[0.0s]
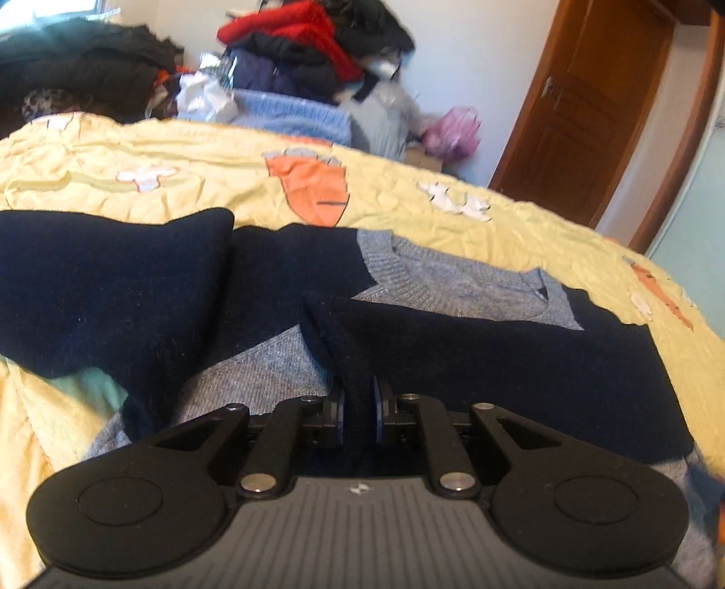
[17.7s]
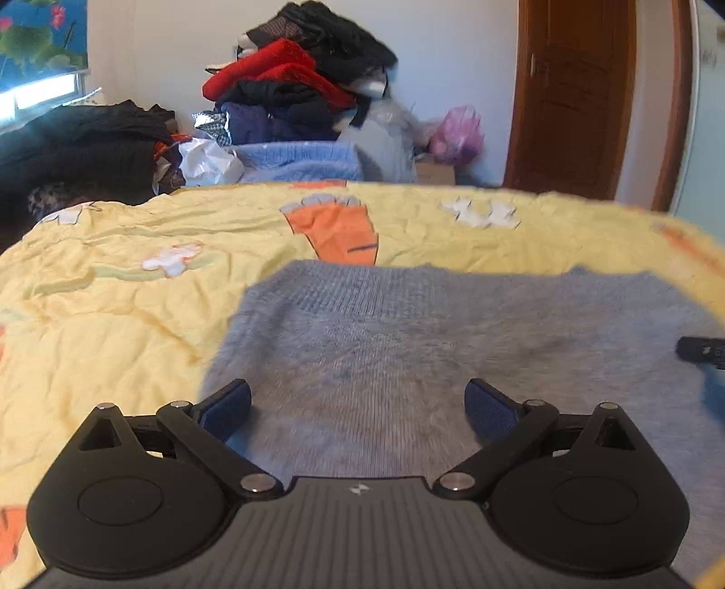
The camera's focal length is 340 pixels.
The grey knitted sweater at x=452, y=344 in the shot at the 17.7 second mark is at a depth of 19.0 centimeters.
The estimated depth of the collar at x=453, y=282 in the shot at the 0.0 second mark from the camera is 24.2 centimeters.
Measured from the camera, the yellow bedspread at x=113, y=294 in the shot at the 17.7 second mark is 23.9 centimeters away.
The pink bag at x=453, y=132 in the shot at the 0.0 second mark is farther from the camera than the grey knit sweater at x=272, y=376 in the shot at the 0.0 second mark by 142.8 centimeters.
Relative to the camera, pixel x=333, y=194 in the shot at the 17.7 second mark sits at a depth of 41.7 centimeters.
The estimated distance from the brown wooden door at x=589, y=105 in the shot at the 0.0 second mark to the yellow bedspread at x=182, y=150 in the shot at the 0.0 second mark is 228.8 centimeters.
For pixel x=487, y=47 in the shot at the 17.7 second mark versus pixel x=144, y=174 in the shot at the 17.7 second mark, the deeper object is pixel x=487, y=47 in the shot at the 17.7 second mark.
